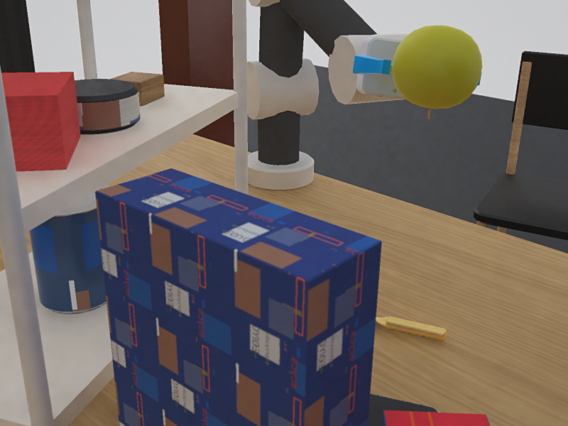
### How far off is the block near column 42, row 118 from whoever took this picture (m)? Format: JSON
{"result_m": 0.495}

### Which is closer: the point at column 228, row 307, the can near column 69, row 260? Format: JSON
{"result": "point at column 228, row 307"}

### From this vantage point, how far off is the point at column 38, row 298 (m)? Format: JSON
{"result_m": 0.675}

